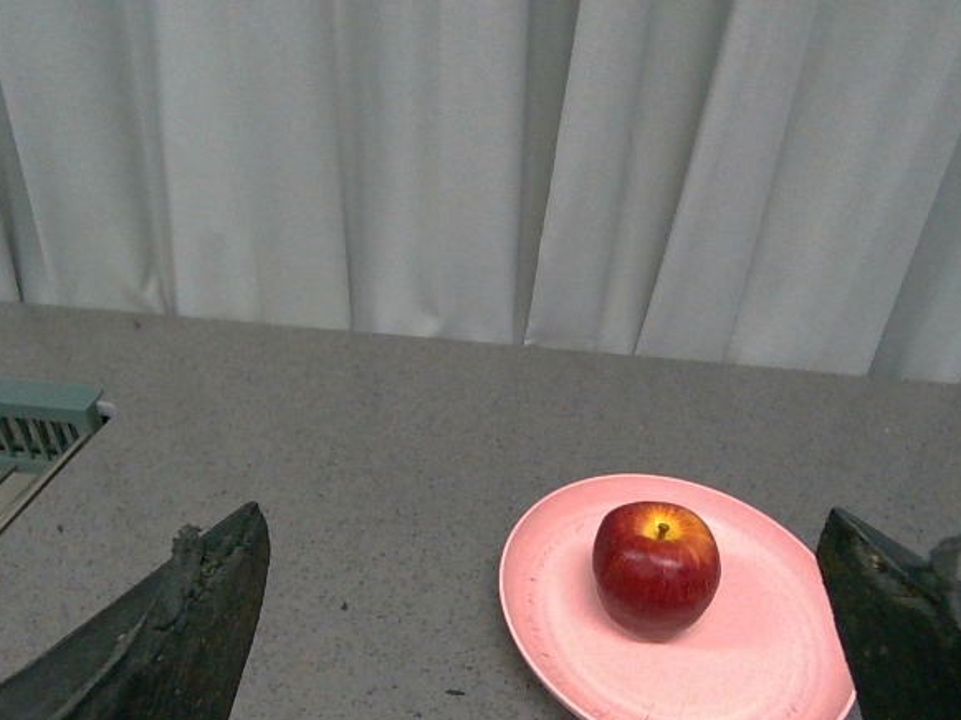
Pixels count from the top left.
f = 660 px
Query: The apple - up or down from the gripper axis in the wrist image?
Result: down
Query: What side-to-side motion aligns the claw with the apple (cm)?
Result: right: 9.5
Query: Along the approach vector, what's the offset from the TCP to the plate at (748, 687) (cm)? Leave out the unit.
Result: 17.8
Query: The plate sits on which side of the fingers, left or right?
Result: right
